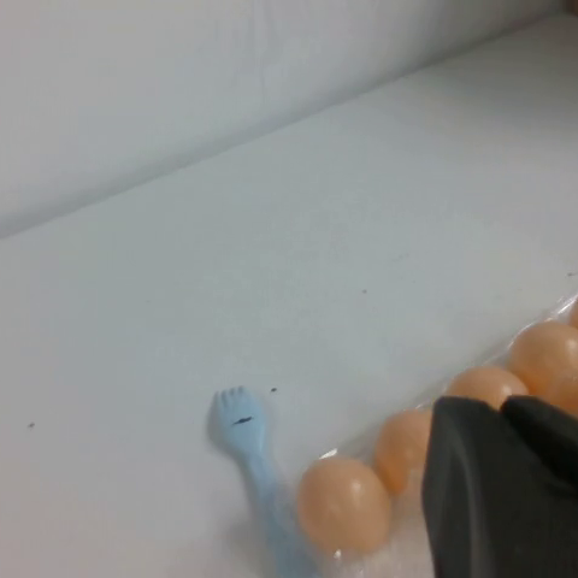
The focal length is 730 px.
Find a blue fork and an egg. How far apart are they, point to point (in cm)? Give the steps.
Blue fork: pixel (239, 414), depth ≈ 43.9 cm
Egg: pixel (342, 505), depth ≈ 32.8 cm
Offset across the image ≈ 4.8 cm
Depth offset = 43.9 - 32.8 = 11.1 cm
Total distance = √(offset across the image² + depth offset²) = √(4.8² + 11.1²) = 12.1 cm
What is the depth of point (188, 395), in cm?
47.1
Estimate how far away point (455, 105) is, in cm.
68.3
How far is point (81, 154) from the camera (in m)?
0.66
